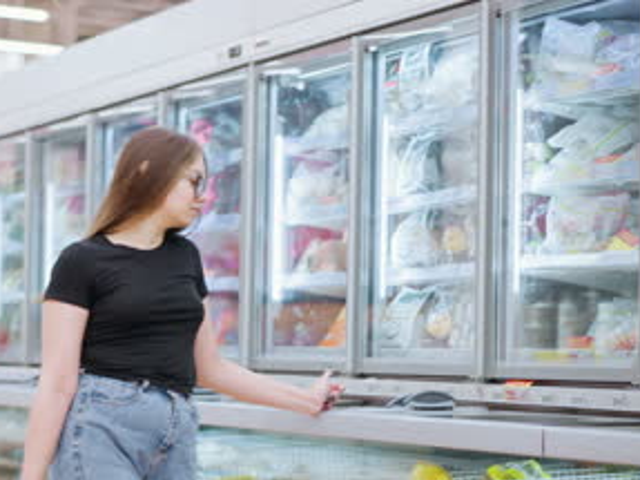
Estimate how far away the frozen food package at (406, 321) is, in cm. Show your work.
Endpoints: (414, 288), (392, 347)
True size ≈ 18.5 cm
Size in the image = √((414 - 392)² + (347 - 288)²) = 63 px
Focal length ≈ 1280 px
Depth = focal length · true size / size in the image = 1280 · 18.5 / 63 = 375.9 cm
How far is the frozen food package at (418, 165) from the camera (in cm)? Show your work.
Endpoints: (414, 135), (414, 194)
True size ≈ 16.8 cm
Size in the image = 194 - 135 = 59 px
Depth = focal length · true size / size in the image = 1280 · 16.8 / 59 = 364.5 cm
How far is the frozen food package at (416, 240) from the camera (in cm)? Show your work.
Endpoints: (414, 212), (413, 267)
True size ≈ 15.9 cm
Size in the image = √((414 - 413)² + (267 - 212)²) = 55 px
Depth = focal length · true size / size in the image = 1280 · 15.9 / 55 = 370.0 cm
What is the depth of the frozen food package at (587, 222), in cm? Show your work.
Endpoints: (545, 220), (627, 220)
True size ≈ 20.7 cm
Size in the image = 627 - 545 = 82 px
Depth = focal length · true size / size in the image = 1280 · 20.7 / 82 = 323.1 cm
